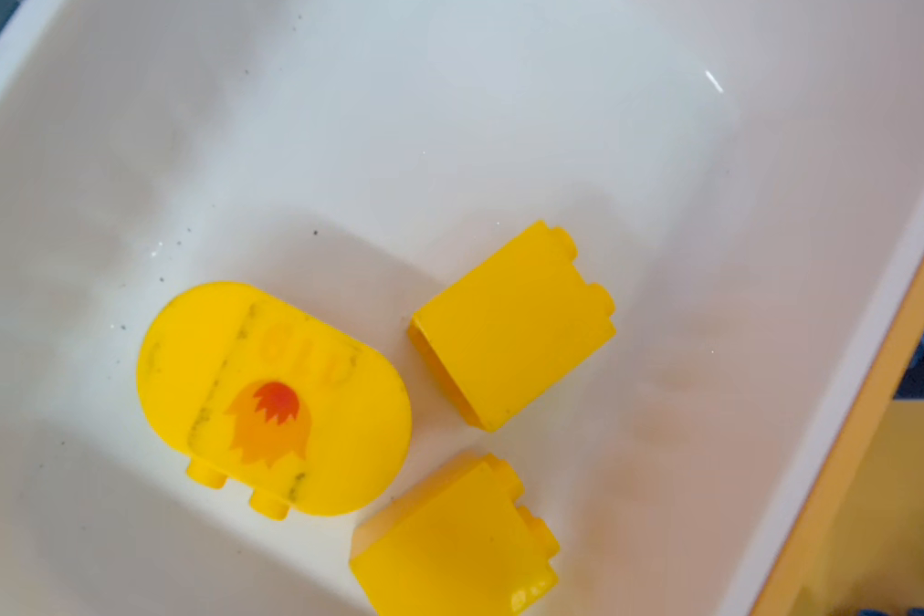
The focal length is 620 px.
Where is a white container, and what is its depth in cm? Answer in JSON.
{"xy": [346, 49], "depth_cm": 17.5}
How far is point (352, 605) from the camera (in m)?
0.17
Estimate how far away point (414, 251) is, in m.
0.17
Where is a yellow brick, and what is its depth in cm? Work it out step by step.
Position in the image: (516, 323)
Opposite edges: (439, 383), (581, 277)
Size in pixels = √((581 - 439)² + (383 - 277)²) = 177 px
Physical size ≈ 4.1 cm
Depth = focal length · physical size / size in pixels = 620 · 4.1 / 177 = 14.4 cm
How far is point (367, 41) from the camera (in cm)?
17.5
